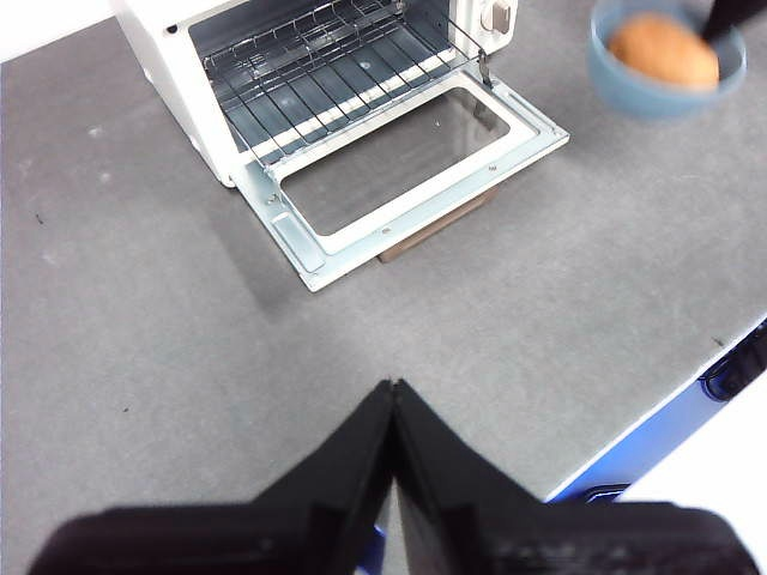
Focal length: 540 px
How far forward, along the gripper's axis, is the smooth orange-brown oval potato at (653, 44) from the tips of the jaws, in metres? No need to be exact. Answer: 0.33
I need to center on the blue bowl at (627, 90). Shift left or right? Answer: right
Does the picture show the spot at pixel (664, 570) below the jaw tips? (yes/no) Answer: yes
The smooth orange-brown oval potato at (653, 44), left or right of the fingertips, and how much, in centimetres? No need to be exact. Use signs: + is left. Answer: -19
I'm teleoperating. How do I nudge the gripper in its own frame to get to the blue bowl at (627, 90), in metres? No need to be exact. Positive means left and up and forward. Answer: -0.18, 0.07, 0.33
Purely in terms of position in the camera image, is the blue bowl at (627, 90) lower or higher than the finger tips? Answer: higher
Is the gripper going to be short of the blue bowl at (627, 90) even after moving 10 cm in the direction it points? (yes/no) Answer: yes
